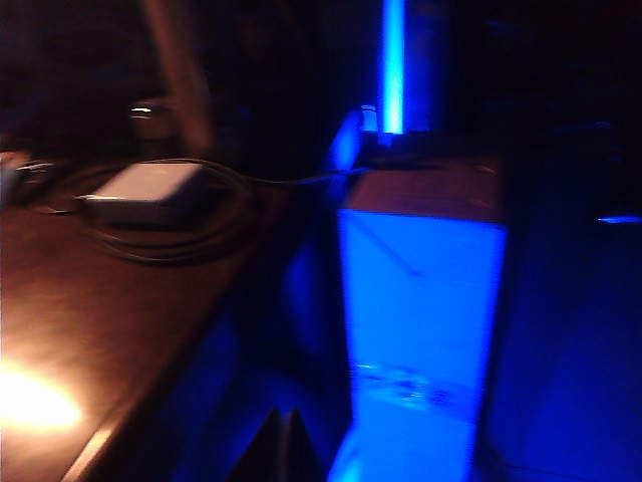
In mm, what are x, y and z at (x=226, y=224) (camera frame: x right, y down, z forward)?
(-89, -13, 405)

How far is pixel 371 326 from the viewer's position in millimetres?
402

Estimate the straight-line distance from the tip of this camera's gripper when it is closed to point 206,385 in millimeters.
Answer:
225

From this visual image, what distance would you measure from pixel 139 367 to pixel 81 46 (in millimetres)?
789

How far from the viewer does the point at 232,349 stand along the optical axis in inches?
13.11

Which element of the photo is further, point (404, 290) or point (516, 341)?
point (516, 341)

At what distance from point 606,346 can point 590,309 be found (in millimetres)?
142

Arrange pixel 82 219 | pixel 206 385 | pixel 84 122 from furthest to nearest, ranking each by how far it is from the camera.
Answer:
1. pixel 84 122
2. pixel 82 219
3. pixel 206 385

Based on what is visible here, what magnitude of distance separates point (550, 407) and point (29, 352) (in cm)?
112.5

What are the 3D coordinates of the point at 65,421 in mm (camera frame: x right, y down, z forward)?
(-140, 97, 245)

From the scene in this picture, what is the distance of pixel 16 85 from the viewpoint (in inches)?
28.56

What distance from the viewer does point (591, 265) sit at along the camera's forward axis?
4.900ft

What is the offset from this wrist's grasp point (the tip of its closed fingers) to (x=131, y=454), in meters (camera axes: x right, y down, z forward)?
(-0.092, 0.074, 0.141)

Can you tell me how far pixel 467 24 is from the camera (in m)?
0.643

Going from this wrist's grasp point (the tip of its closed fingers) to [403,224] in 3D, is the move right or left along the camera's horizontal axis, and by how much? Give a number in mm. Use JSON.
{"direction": "right", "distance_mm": 66}

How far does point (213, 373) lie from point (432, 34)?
0.535m

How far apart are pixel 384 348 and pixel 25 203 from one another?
40.3cm

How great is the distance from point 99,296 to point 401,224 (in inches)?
8.99

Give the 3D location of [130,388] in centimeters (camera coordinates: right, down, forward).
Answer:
(-11.1, 8.4, 26.0)

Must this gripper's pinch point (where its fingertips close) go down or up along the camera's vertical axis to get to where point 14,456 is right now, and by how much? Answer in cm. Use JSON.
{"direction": "down", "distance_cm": 7.2}

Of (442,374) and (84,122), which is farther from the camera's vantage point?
(84,122)

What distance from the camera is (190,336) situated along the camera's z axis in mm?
293

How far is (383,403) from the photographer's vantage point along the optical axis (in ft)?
1.471

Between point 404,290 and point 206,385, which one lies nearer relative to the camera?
point 206,385

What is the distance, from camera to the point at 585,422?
1051mm

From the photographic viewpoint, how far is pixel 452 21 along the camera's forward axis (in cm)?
61.5

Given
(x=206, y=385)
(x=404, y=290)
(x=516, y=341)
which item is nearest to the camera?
(x=206, y=385)
